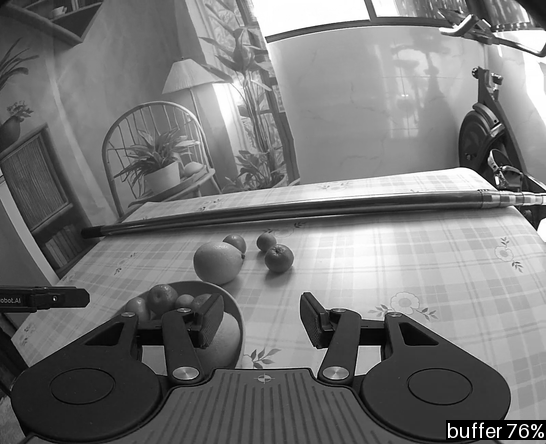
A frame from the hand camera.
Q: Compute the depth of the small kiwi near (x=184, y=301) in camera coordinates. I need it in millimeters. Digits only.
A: 275
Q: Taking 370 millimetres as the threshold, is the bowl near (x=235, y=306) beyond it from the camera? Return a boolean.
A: False
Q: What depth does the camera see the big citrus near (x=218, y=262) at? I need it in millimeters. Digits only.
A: 304
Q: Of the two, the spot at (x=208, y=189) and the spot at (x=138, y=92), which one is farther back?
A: spot at (x=208, y=189)
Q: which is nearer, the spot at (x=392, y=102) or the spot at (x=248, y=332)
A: spot at (x=248, y=332)
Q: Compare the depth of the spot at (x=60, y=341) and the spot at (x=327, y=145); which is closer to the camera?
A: spot at (x=60, y=341)
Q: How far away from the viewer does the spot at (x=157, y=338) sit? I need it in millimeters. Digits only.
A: 86
